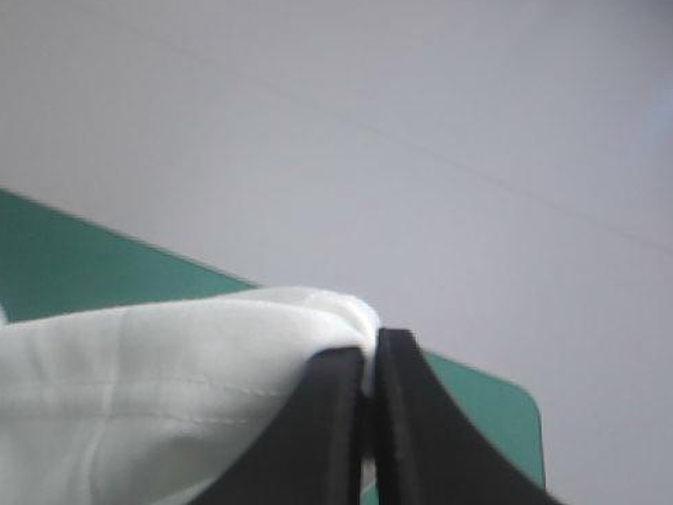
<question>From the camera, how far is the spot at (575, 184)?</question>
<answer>roughly 2.254 m</answer>
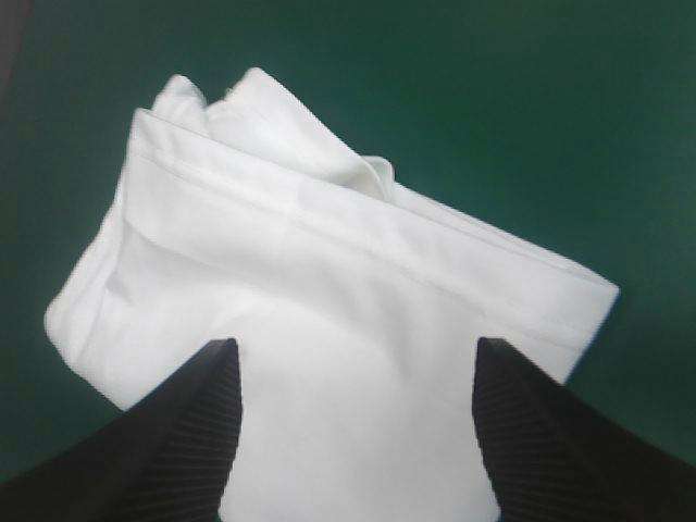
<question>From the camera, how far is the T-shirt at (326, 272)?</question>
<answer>roughly 0.254 m</answer>
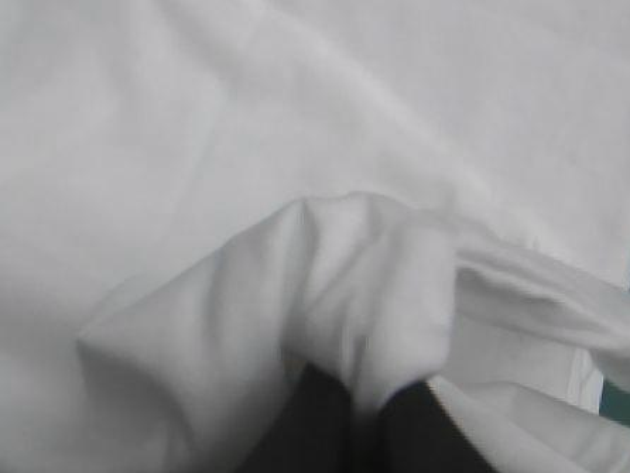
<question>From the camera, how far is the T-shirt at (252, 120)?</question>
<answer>roughly 0.254 m</answer>
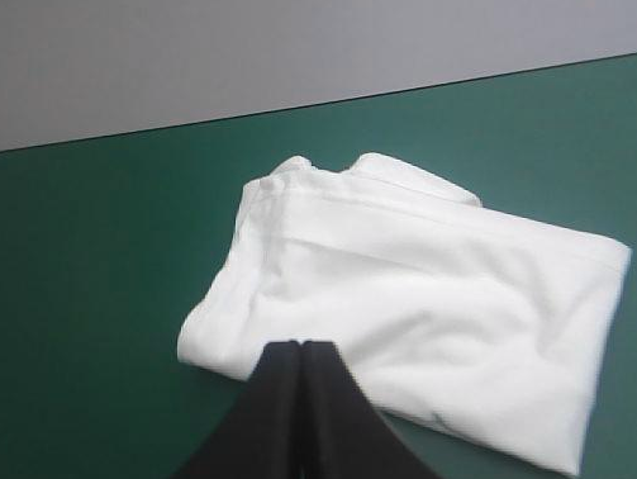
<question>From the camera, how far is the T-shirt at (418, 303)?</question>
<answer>roughly 0.434 m</answer>
